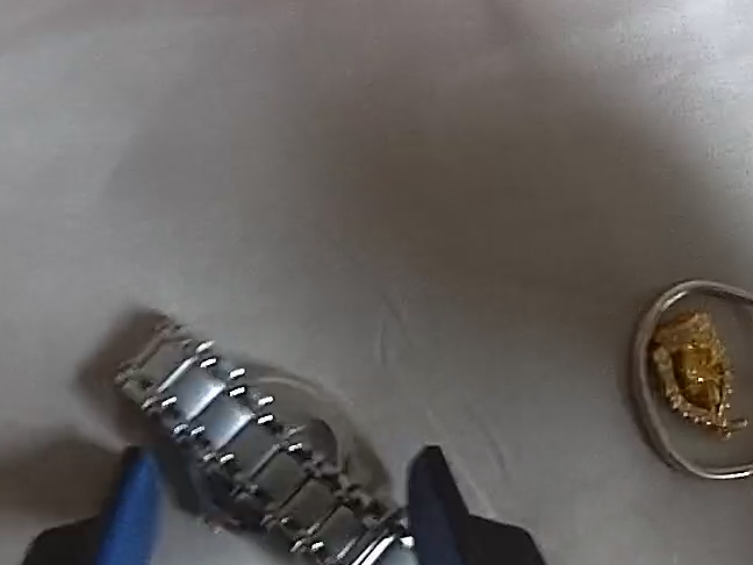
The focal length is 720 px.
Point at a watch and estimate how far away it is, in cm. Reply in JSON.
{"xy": [269, 463], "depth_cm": 12.3}
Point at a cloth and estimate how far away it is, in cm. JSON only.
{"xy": [164, 91], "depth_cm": 15.1}
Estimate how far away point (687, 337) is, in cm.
13.7
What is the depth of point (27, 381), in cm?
13.1
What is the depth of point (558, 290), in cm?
14.3
